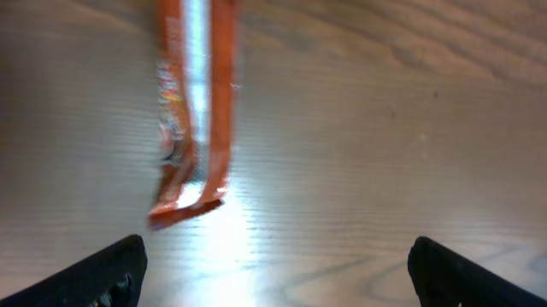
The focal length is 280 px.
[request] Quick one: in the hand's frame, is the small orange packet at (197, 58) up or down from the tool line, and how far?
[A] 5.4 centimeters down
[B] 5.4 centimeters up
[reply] B
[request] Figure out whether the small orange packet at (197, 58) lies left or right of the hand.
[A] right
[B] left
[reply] B
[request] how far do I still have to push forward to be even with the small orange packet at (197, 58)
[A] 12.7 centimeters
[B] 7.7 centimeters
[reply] B
